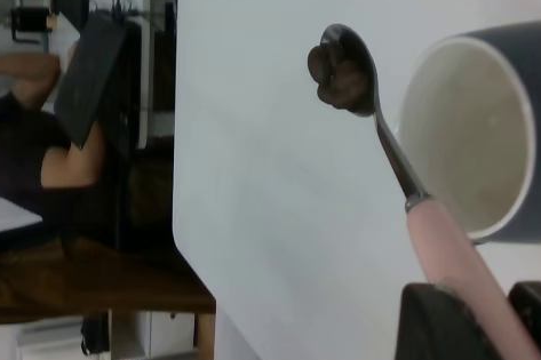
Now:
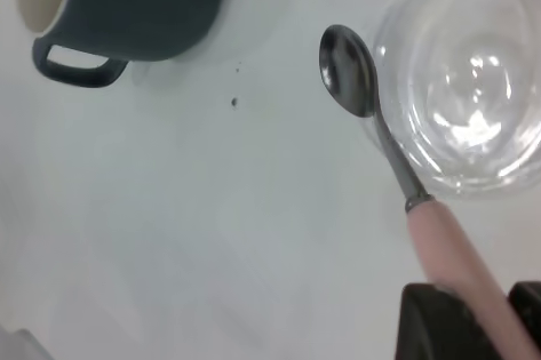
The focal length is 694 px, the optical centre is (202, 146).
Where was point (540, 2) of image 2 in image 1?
out of view
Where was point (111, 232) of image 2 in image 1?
out of view
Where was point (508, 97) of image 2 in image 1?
out of view
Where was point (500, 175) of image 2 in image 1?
out of view
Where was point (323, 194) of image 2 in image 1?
out of view
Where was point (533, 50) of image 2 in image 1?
out of view
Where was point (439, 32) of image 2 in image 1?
out of view
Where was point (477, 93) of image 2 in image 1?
out of view
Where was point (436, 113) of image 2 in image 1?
out of view
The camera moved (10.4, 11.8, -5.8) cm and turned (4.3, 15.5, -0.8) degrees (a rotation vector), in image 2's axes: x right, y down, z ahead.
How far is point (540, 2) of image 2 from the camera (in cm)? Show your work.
In image 1: out of view, so can't triangulate
Depth ≈ 23.5 cm
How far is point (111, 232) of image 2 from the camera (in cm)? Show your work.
In image 1: out of view, so can't triangulate
Depth ≈ 47.7 cm
